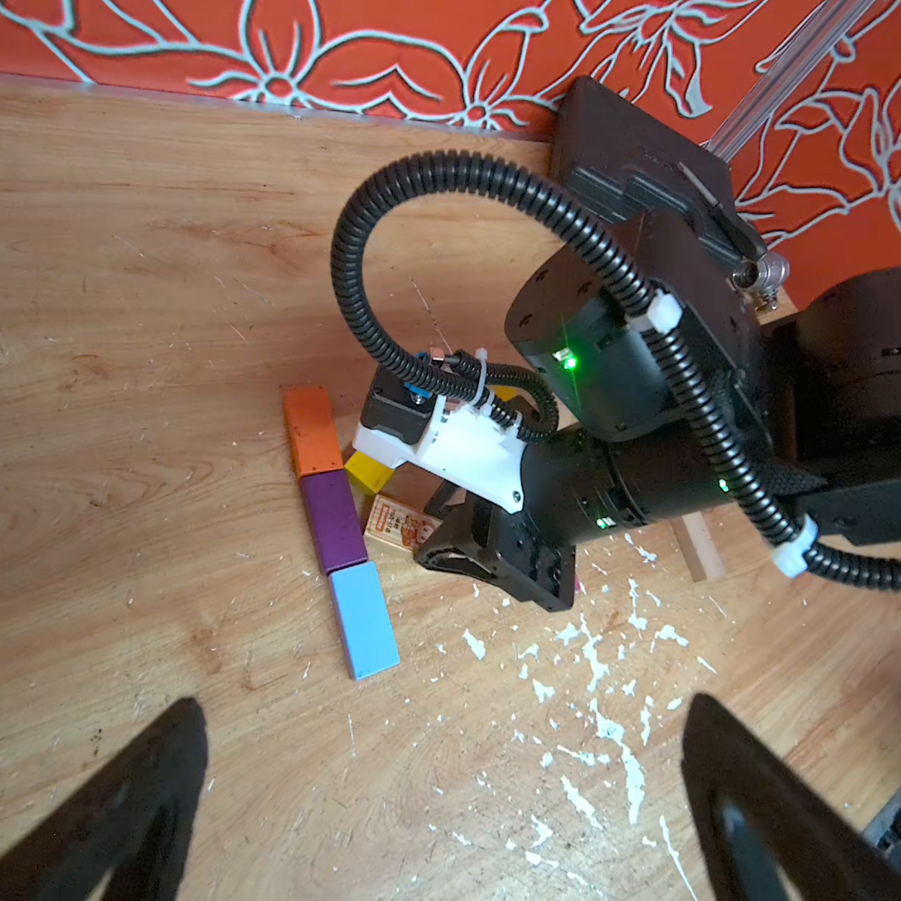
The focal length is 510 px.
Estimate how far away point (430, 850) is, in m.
0.282
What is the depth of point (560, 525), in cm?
24.7
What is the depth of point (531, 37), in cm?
55.3
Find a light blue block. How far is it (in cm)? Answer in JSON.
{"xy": [369, 636], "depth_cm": 30.3}
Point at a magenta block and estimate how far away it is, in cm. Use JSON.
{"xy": [333, 517], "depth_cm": 32.7}
